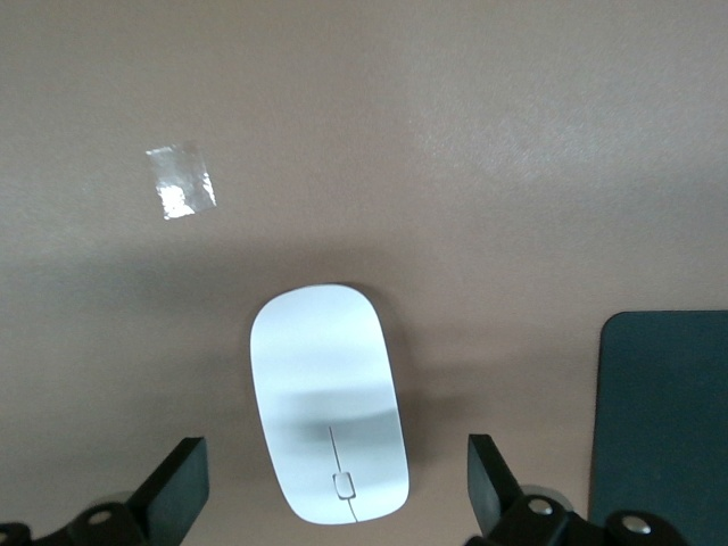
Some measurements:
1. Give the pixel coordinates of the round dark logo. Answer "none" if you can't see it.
none
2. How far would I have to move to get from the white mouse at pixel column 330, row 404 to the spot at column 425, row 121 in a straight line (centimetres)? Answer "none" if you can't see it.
12.7 cm
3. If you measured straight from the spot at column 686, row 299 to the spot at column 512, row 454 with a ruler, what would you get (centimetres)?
10.5 cm
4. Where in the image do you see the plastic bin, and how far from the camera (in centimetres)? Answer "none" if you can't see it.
none
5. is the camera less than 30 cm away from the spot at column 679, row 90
yes
